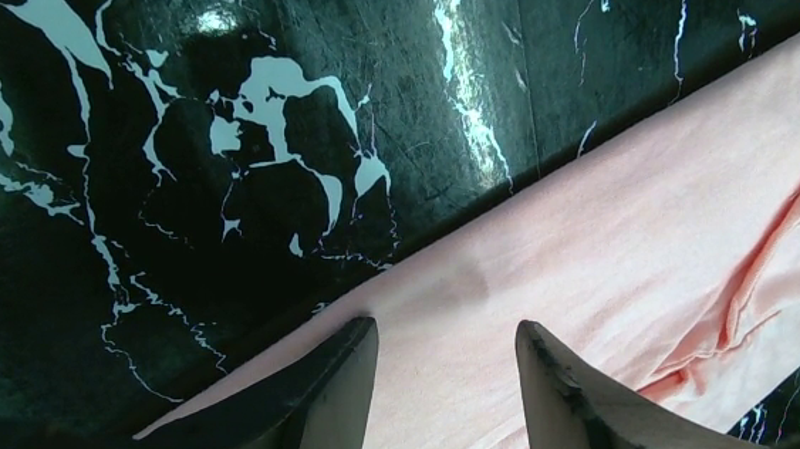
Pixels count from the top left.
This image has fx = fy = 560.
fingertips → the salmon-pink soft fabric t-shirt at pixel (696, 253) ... 11.3 cm.
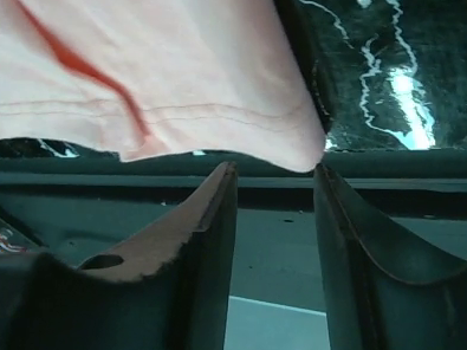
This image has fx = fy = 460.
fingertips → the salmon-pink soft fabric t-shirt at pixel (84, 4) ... 9.3 cm.
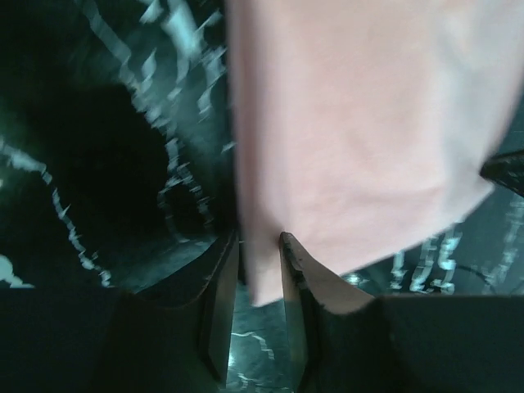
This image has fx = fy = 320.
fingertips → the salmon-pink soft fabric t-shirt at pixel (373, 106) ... 8.5 cm.
